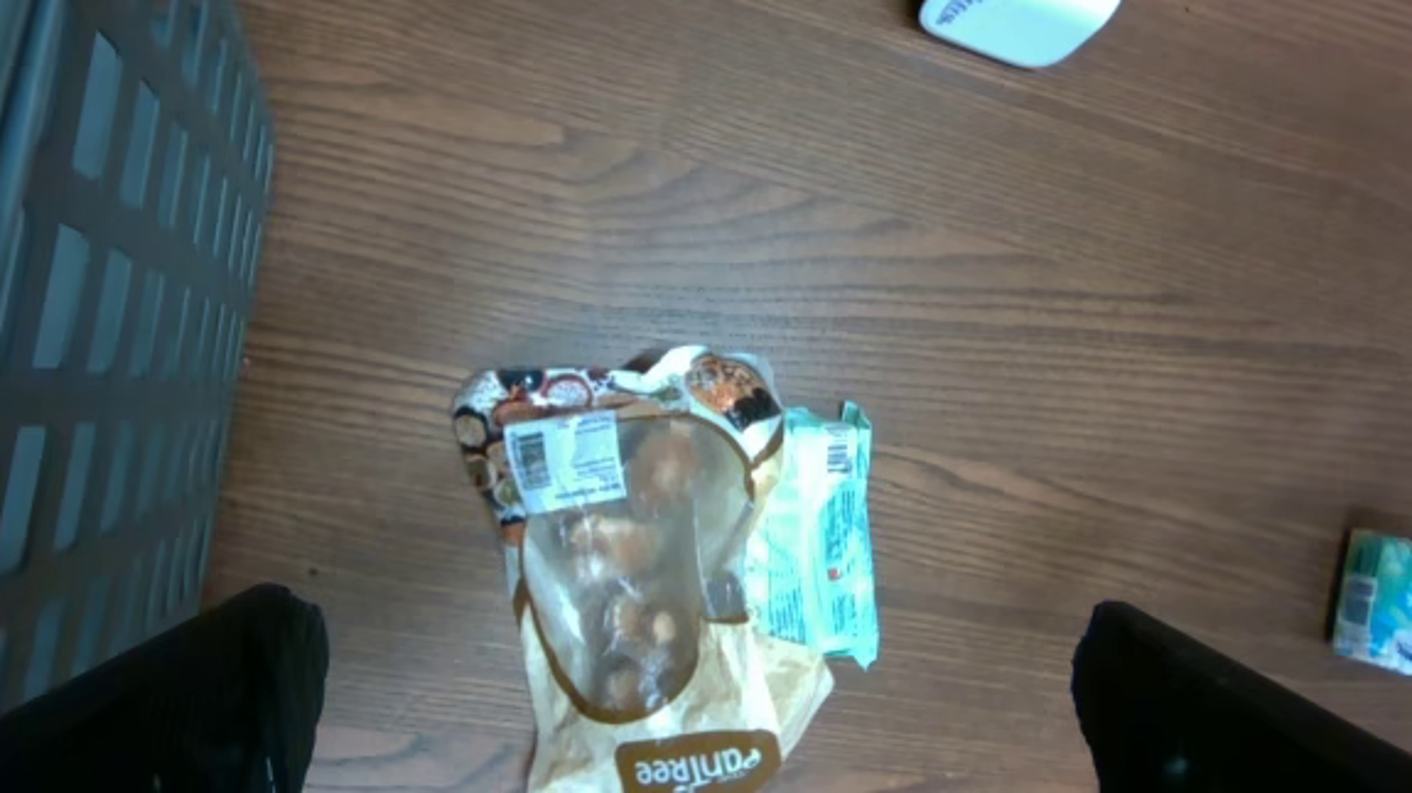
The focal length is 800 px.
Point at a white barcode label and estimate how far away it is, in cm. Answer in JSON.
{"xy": [561, 450], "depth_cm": 34.1}
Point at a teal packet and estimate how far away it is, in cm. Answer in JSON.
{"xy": [1396, 585], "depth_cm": 45.5}
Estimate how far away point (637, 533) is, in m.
0.374
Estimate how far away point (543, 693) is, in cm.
36.1
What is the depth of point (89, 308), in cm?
15.5
